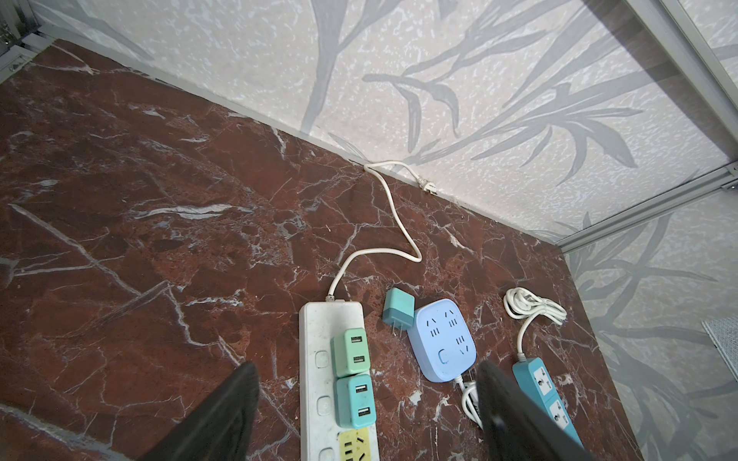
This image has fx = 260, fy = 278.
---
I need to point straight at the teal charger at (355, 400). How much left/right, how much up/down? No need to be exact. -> Getting the TCP in line with the teal charger at (355, 400) takes 10 millimetres left and 158 millimetres down.
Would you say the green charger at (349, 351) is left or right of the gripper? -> From the hand's current position, the green charger at (349, 351) is to the left.
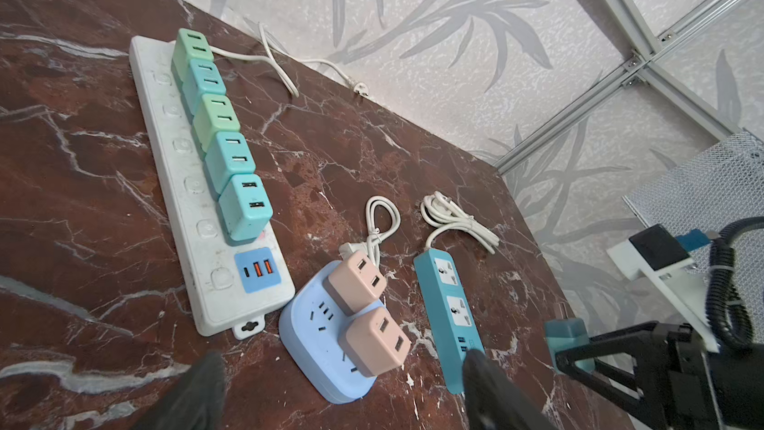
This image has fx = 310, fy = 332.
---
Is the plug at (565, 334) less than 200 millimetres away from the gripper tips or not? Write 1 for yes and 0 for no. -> 0
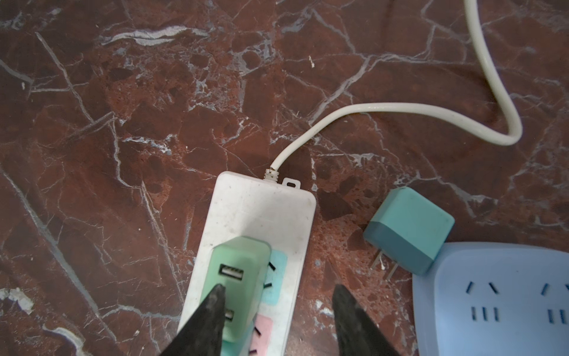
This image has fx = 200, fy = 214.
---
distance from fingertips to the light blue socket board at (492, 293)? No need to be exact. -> Right now, the light blue socket board at (492, 293) is 141 millimetres from the gripper tips.
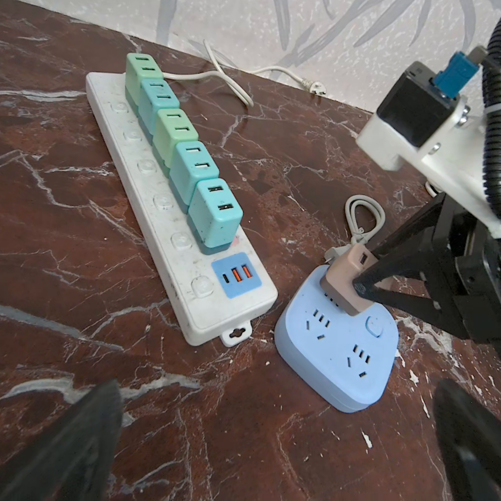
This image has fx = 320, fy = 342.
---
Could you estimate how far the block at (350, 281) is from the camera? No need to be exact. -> The range from the camera to the block at (350, 281) is 251 millimetres.
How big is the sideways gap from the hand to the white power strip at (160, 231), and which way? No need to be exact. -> The sideways correction needed to align the end effector with the white power strip at (160, 231) is 94 millimetres left.
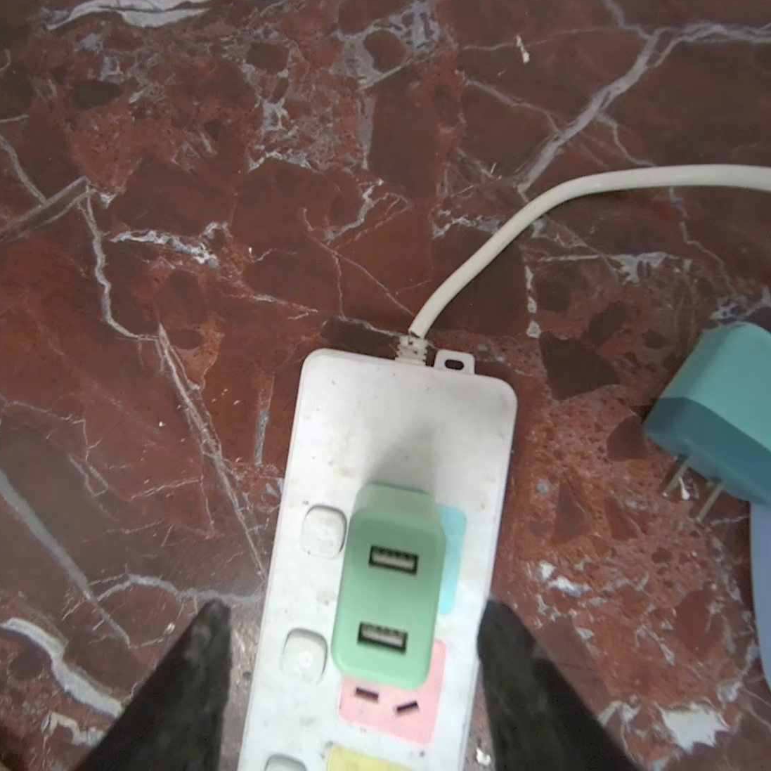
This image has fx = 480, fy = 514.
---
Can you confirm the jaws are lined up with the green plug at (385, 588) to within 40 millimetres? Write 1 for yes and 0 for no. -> 1
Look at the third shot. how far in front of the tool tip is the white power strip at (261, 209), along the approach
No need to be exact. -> Measured along the approach axis, the fingertips are short of the white power strip at (261, 209) by 63 millimetres.
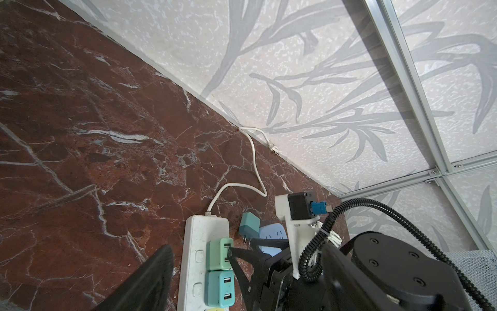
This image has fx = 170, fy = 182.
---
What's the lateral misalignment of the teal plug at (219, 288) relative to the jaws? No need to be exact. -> The sideways correction needed to align the end effector with the teal plug at (219, 288) is 38 millimetres left.
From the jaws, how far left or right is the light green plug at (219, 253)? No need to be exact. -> The left-right offset of the light green plug at (219, 253) with respect to the end effector is 42 millimetres left.
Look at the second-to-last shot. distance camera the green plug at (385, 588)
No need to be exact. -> Along the camera's viewing axis, the green plug at (385, 588) is 123 millimetres out.
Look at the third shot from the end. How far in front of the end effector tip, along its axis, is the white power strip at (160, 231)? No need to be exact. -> Along where the gripper points, the separation between its tips and the white power strip at (160, 231) is 168 millimetres.
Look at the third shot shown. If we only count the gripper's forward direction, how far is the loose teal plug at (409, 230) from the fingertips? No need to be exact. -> Counting only the direction the gripper points, the loose teal plug at (409, 230) is ahead of the jaw tips by 46 millimetres.
